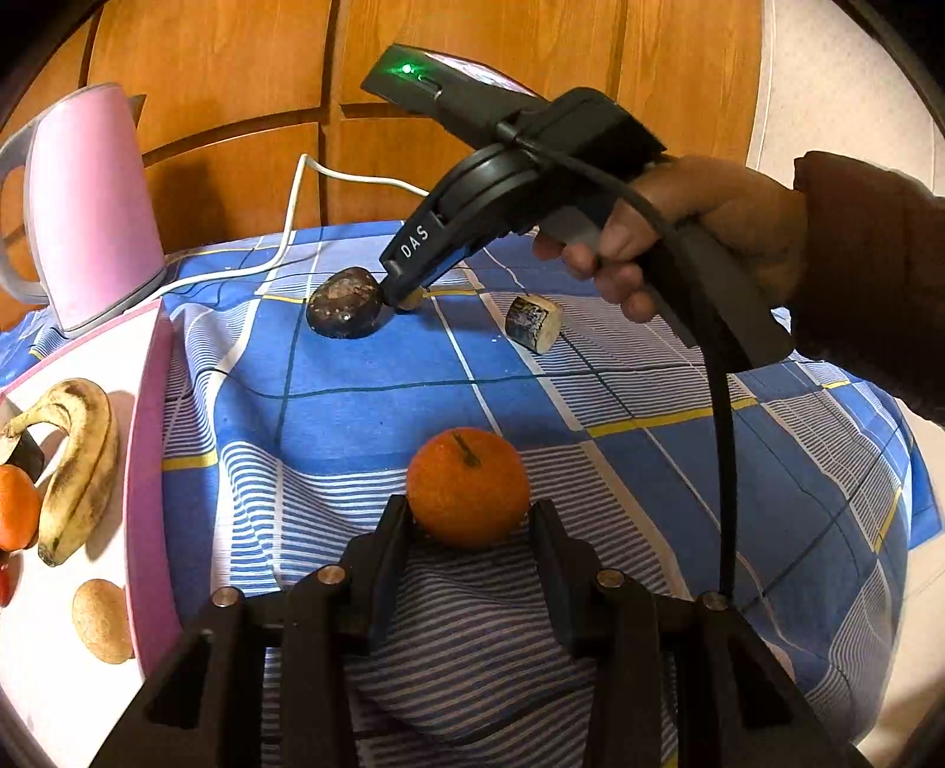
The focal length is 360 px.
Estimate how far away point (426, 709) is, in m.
0.069
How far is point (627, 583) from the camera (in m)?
0.065
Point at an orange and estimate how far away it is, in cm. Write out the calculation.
Pixel: (469, 487)
Edge pixels: (451, 429), (484, 547)
Size in pixels = sqrt((484 - 451)^2 + (547 - 429)^2) = 123 px
Actual size: about 3.6 cm
Depth = focal length * actual size / size in pixels = 360 * 3.6 / 123 = 10.5 cm
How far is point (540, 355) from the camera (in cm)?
21.3
